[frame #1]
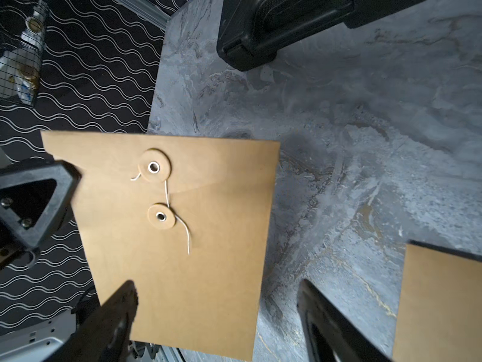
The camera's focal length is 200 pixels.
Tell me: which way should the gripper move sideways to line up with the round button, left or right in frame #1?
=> left
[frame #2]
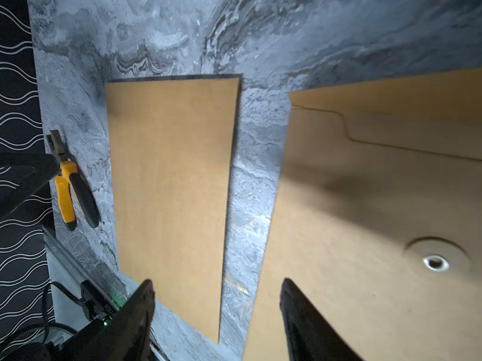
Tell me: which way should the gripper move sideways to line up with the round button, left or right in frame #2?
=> right
